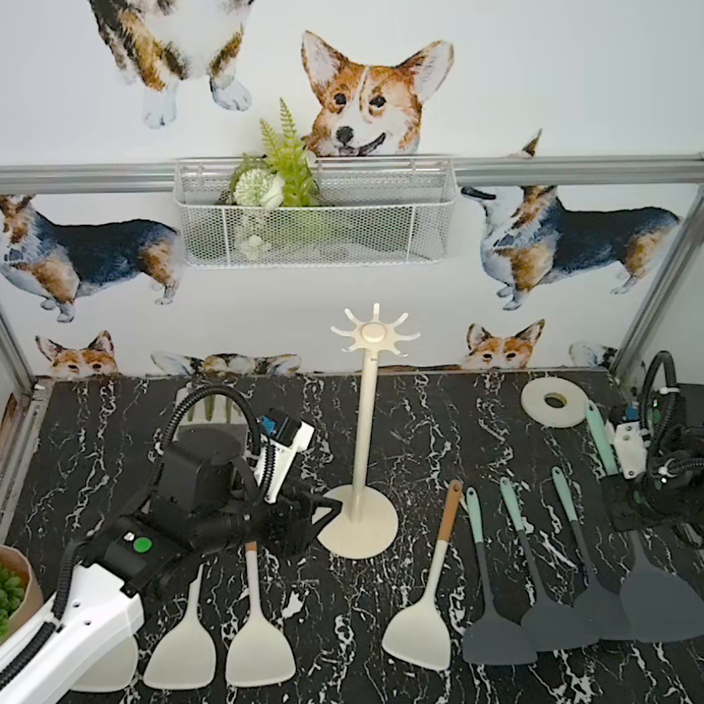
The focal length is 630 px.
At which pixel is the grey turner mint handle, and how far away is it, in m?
(544, 623), 0.922 m
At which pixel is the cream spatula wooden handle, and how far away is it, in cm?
(186, 656), 87.0 cm
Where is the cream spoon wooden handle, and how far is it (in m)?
(114, 670), 0.845 m
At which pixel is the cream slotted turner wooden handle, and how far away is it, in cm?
(421, 635), 88.9 cm
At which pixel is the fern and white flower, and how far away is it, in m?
(282, 176), 0.831 m
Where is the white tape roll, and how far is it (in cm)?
(550, 401), 119.0 cm
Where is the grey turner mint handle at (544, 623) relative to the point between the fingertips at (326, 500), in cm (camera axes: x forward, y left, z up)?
18.4, -32.7, -20.0
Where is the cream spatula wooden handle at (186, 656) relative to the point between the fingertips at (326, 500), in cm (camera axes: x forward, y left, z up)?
13.2, 18.8, -23.0
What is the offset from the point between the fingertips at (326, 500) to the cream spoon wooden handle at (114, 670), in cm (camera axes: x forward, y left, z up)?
10.7, 27.9, -24.0
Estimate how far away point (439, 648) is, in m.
0.88
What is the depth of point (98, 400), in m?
1.21
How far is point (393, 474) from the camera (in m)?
1.09
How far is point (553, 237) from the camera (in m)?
1.06
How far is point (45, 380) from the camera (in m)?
1.27
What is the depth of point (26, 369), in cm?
123.3
